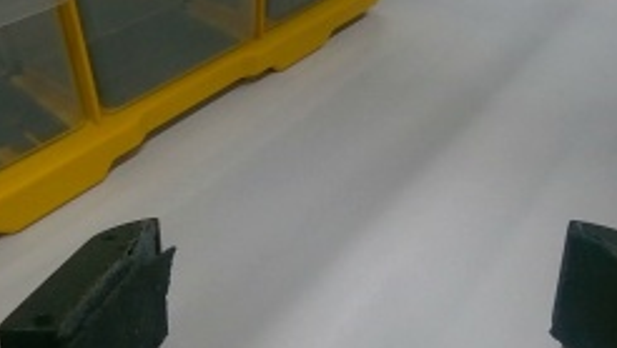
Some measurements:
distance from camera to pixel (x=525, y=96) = 37.3 cm
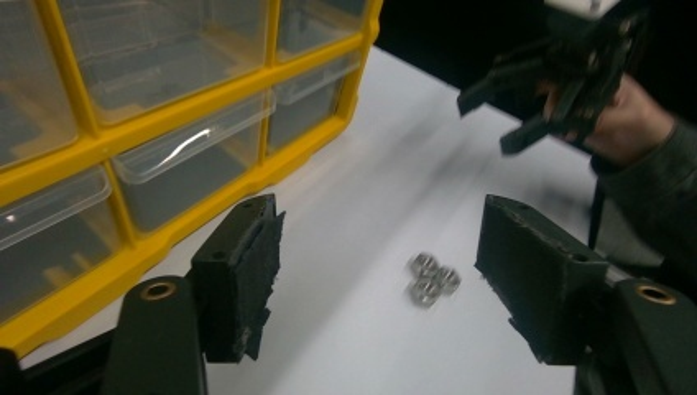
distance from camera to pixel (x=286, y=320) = 26.2 cm
